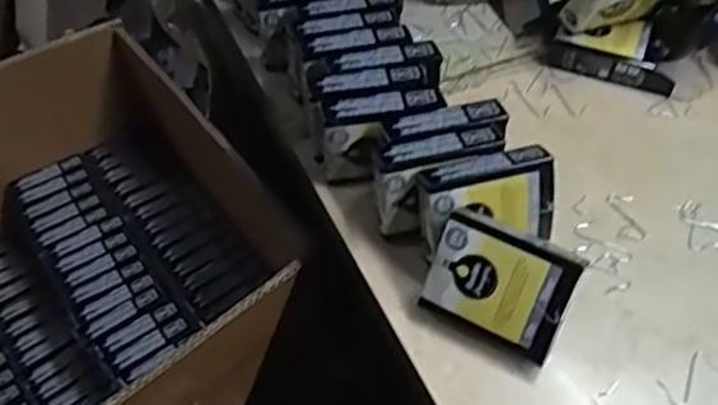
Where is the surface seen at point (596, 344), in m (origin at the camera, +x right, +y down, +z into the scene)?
(0.124, 0.074, 0.371)

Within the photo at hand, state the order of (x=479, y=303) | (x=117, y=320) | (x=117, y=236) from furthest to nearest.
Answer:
(x=117, y=236), (x=117, y=320), (x=479, y=303)

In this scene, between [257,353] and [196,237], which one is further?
[196,237]

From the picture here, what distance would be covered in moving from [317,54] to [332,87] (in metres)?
0.038

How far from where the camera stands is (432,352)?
373mm

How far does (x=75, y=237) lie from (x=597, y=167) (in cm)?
45.2

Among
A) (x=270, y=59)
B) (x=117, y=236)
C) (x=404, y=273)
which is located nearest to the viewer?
(x=404, y=273)

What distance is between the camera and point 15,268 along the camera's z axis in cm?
68.5

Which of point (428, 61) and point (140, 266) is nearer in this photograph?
point (428, 61)

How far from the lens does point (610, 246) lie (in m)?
0.410

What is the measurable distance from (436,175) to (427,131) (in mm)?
34

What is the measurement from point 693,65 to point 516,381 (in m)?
0.283

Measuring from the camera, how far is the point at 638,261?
1.324ft

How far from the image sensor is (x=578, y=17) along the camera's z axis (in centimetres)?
48.9

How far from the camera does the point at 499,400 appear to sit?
0.353 m

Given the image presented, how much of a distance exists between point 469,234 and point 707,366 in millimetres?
139

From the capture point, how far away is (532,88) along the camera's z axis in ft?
1.648

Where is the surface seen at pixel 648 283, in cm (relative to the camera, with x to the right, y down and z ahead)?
(16.1, 4.5, 39.5)

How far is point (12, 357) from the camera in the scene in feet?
2.100

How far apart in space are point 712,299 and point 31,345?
559 millimetres

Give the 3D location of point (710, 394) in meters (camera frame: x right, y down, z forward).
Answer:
(0.175, 0.095, 0.353)

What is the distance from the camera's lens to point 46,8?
125.0 cm

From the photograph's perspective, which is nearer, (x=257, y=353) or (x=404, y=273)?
(x=404, y=273)
